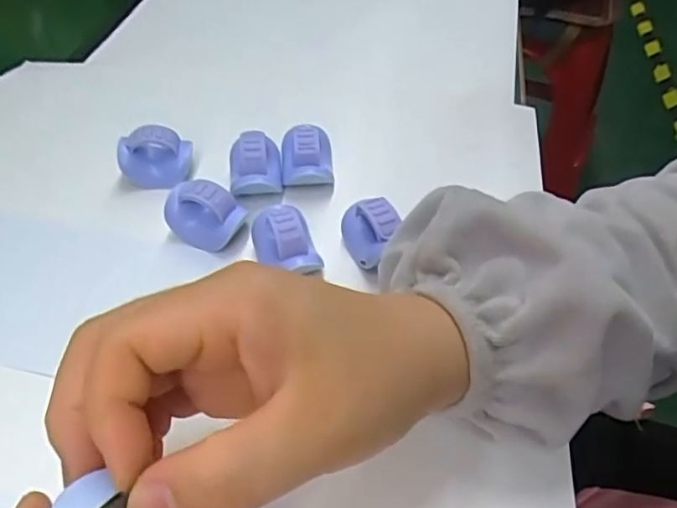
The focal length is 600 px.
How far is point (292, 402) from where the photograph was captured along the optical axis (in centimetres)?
16.2

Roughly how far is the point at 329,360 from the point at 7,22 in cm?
119.0

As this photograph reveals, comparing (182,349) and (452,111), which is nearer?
(182,349)

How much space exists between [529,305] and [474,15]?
98.3cm

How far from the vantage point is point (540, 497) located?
23.2 cm

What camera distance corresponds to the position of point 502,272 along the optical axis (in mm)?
211

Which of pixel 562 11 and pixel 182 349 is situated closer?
pixel 182 349

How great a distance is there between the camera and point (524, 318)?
197 mm

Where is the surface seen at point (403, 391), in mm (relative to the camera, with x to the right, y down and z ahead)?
(19, 41, 180)

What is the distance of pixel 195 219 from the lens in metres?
0.320

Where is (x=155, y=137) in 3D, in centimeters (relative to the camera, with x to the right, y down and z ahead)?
(-10.5, -6.7, 34.3)

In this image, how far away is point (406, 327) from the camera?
0.610ft

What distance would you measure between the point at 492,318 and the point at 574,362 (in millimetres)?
29

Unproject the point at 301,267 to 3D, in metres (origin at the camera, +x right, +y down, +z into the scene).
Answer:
(-0.018, 0.007, 0.297)

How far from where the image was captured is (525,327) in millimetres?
197

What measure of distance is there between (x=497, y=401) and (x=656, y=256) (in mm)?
97

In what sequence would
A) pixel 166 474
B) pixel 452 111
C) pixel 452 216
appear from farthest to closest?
pixel 452 111 → pixel 452 216 → pixel 166 474

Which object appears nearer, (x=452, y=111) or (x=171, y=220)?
(x=171, y=220)

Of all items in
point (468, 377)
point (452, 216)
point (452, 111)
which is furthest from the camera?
point (452, 111)

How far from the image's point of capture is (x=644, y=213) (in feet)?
0.858

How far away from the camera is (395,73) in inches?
49.46

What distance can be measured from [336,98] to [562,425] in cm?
118.9

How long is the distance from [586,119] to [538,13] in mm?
284
